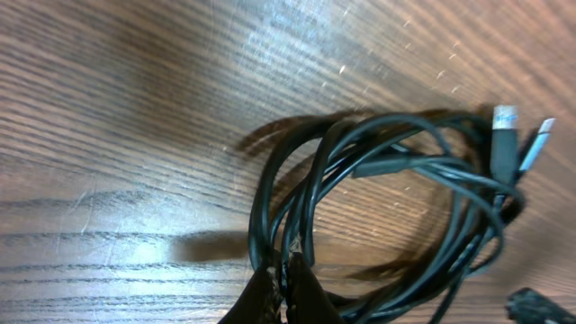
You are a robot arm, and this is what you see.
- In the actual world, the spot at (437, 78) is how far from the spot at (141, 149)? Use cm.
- around 14.1 centimetres
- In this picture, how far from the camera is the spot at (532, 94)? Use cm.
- around 16.4 centimetres
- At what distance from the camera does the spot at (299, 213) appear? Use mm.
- around 128 millimetres
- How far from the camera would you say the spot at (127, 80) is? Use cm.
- around 10.8 centimetres
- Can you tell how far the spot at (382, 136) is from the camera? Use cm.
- around 13.3 centimetres
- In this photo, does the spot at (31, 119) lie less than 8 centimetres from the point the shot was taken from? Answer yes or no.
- no
